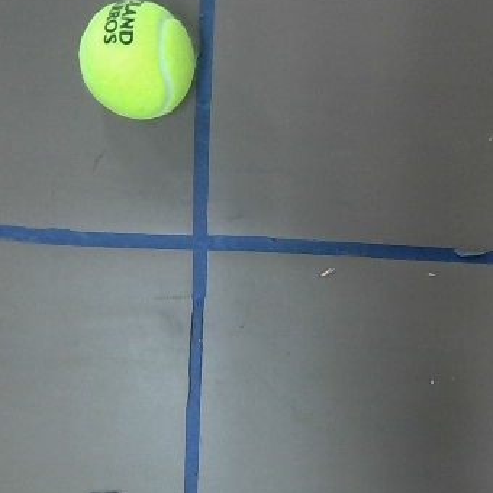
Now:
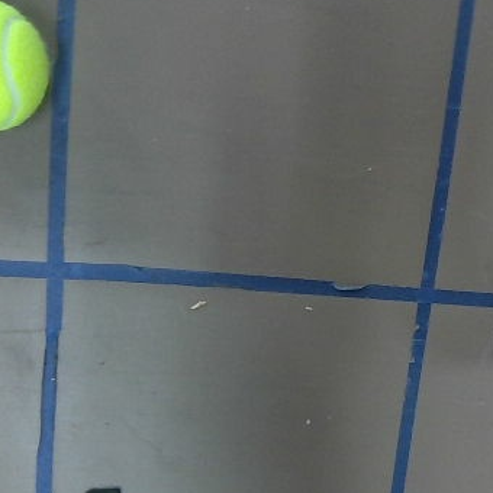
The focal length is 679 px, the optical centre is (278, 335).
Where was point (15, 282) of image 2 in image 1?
[166, 253]
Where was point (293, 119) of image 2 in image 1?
[416, 94]
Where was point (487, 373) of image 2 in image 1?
out of view
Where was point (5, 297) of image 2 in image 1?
[157, 268]
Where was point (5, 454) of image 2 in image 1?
[157, 408]
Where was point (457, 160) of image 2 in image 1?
out of view
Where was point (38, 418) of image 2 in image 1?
[186, 375]
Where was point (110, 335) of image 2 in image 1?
[249, 301]
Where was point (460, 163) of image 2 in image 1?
out of view
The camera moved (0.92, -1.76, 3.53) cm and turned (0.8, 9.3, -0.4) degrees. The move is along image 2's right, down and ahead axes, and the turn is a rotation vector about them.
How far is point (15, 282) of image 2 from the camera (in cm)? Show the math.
Same point in image 1: (166, 253)
Lens distortion: small
Without the rotation = (166, 253) rotated by (-0.8, -9.3, 0.4) degrees = (49, 258)
Parallax in x = 49 - 15 = 34 px
Pixels from centre = 49 - 278 = -229 px
Depth = (focal length * move right - pixels from centre * move ahead) / parallax = (679 * 0.92 - (-229) * 3.53) / 34 = (624.68 - (-808.37)) / 34 = 1433.05 / 34 = 42.1 cm
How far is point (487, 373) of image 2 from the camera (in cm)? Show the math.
Same point in image 1: out of view, so can't triangulate
Depth by eye ≈ 47.4 cm
